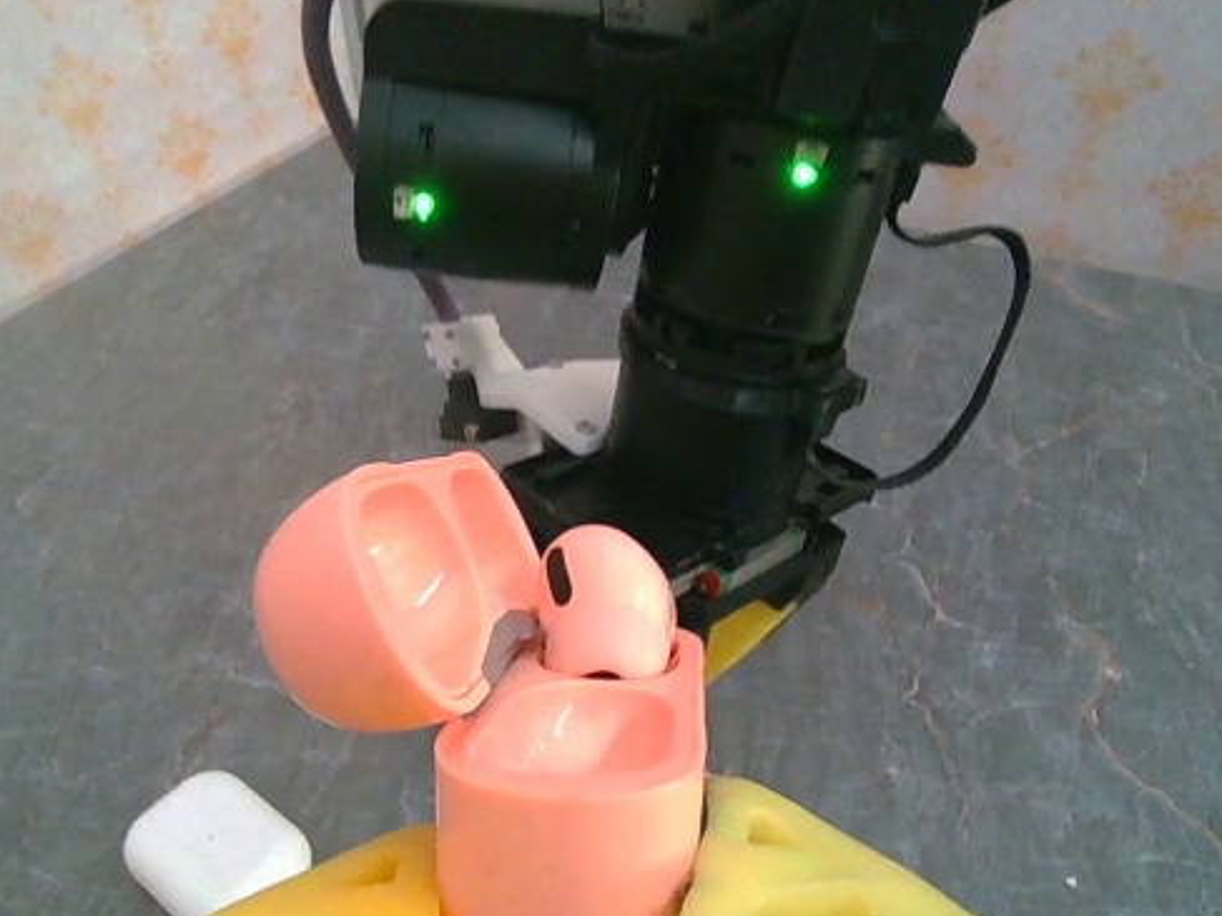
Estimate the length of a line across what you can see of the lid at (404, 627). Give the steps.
Physical span ≈ 2.1 cm
Edge pixels: (372, 464), (423, 723)
Apparent span = √((423 − 372)² + (723 − 464)²) = 264 px
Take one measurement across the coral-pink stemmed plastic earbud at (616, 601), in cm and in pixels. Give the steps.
Physical span ≈ 1.5 cm
Edge pixels: (540, 601), (673, 601)
Apparent span = 673 − 540 = 133 px
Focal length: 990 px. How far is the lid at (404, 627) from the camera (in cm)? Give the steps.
Depth = focal length × physical span / apparent span = 990 × 2.1 / 264 = 7.9 cm
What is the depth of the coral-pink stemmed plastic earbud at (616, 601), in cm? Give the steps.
Depth = focal length × physical span / apparent span = 990 × 1.5 / 133 = 11.2 cm
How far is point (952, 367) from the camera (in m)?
0.539
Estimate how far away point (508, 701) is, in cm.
8.6
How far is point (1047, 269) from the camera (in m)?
0.614
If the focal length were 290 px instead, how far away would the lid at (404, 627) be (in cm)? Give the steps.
Depth = focal length × physical span / apparent span = 290 × 2.1 / 264 = 2.3 cm
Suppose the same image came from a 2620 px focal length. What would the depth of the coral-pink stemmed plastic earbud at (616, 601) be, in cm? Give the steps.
Depth = focal length × physical span / apparent span = 2620 × 1.5 / 133 = 29.5 cm
